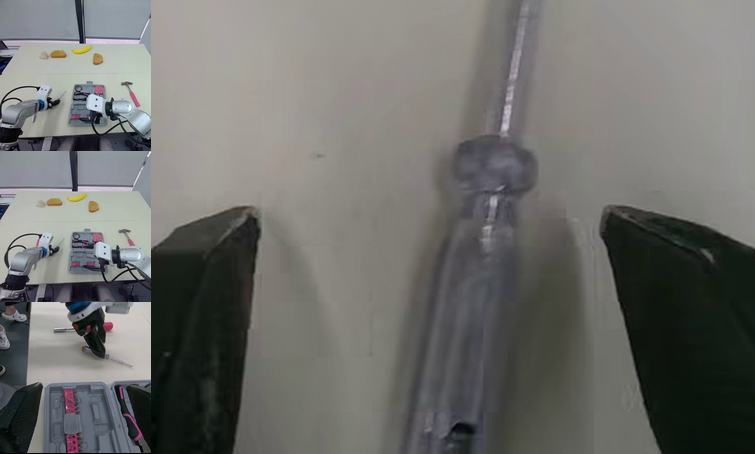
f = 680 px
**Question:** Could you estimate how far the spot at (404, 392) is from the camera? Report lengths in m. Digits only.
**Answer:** 0.105

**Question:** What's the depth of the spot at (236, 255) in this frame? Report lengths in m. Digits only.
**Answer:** 0.091

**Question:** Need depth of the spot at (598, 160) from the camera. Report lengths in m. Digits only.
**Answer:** 0.111

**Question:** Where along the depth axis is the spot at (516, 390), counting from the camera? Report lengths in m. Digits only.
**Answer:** 0.107

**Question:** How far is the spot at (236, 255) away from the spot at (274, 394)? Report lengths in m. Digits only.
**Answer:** 0.024

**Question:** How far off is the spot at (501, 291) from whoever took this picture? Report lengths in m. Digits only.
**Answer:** 0.106

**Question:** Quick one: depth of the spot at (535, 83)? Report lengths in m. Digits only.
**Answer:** 0.111

